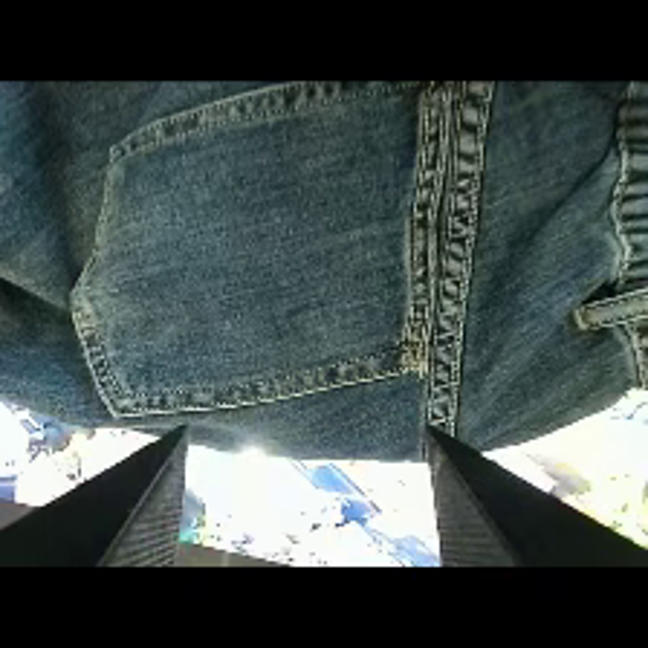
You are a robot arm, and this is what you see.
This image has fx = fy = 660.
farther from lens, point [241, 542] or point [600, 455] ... Point [241, 542]
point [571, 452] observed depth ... 27.6 cm
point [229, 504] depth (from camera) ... 32.1 cm
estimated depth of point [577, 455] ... 27.6 cm
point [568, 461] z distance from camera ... 27.8 cm
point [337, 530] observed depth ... 31.4 cm
